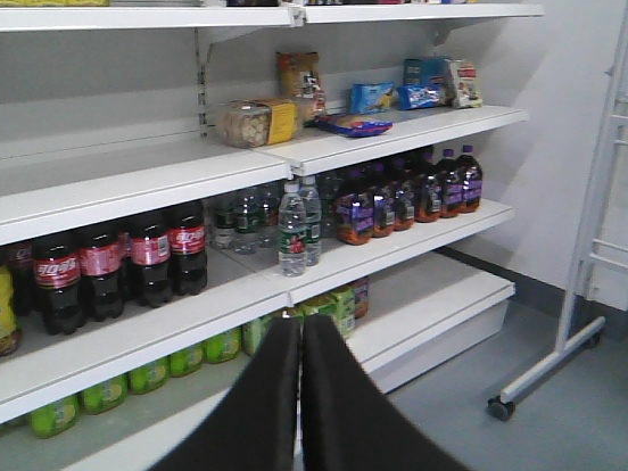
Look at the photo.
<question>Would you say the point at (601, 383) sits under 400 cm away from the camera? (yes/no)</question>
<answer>yes</answer>
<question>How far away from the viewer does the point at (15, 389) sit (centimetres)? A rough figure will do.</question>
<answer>94 cm.</answer>
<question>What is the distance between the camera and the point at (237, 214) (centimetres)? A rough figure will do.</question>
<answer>Its depth is about 141 cm.</answer>
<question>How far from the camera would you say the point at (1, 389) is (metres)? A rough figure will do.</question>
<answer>Estimated at 0.93 m.</answer>
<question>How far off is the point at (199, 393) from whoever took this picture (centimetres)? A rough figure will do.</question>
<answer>About 132 cm from the camera.</answer>
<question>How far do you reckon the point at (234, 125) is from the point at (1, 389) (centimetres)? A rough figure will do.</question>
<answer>I'd say 67 cm.</answer>
